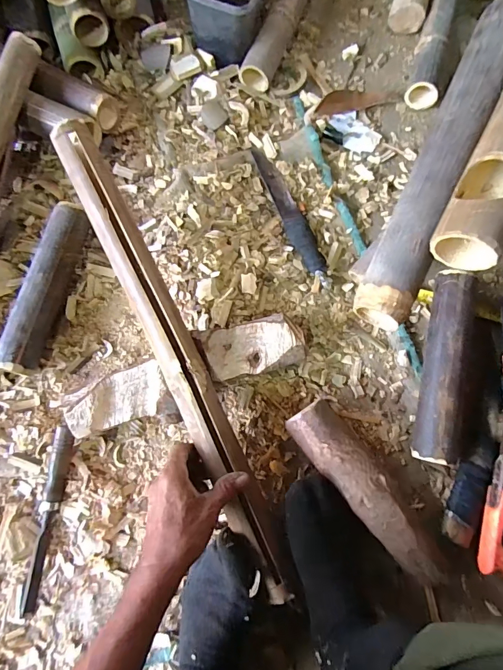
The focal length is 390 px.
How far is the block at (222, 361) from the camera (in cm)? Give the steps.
Edges: (71, 432), (295, 325)
Real size parallel to the image plane ≈ 34.7 cm
Size in the image = √((295 − 71)² + (432 − 325)²) = 248 px
Distance = focal length × real size / size in the image = 390 × 34.7 / 248 = 54.6 cm
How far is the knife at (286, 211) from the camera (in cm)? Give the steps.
Edges: (256, 148), (321, 278)
Real size parallel to the image plane ≈ 23.2 cm
Size in the image = √((321 − 256)² + (278 − 148)²) = 145 px
Distance = focal length × real size / size in the image = 390 × 23.2 / 145 = 62.4 cm
